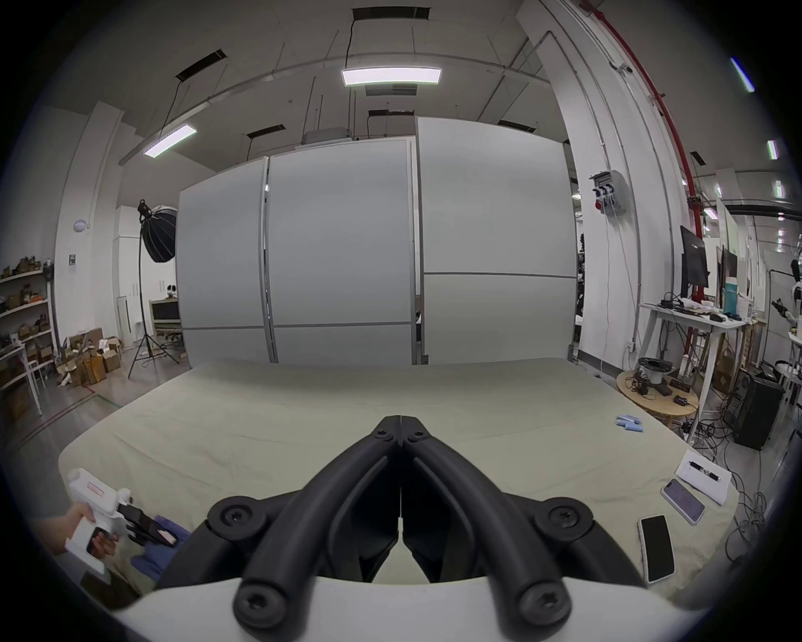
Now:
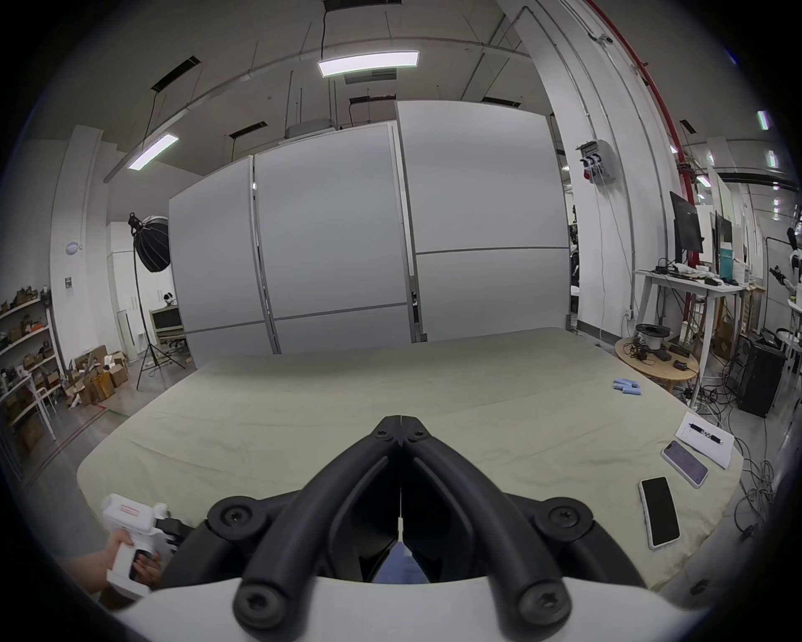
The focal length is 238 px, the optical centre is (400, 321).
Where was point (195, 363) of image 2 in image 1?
[189, 361]
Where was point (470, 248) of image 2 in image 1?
[479, 271]
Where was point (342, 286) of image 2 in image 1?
[346, 299]
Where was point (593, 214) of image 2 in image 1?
[602, 245]
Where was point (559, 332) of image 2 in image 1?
[561, 362]
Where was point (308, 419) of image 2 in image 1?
[302, 437]
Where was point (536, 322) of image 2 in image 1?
[539, 350]
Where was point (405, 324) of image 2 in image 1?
[407, 344]
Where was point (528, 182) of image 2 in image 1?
[541, 209]
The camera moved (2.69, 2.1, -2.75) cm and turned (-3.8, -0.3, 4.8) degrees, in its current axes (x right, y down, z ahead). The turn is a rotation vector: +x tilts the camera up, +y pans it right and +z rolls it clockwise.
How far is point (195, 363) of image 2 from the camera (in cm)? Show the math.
In image 1: (189, 361)
Lens distortion: too large to triangulate
Estimated depth ≈ 159.2 cm
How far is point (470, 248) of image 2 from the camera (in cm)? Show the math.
In image 1: (479, 271)
Lens distortion: small
With the camera's turn undone = (479, 271) rotated by (3.8, 0.3, -4.8) degrees = (477, 248)
Shift in x = 477 - 470 = 7 px, too small to triangulate
Estimated depth ≈ 142.5 cm
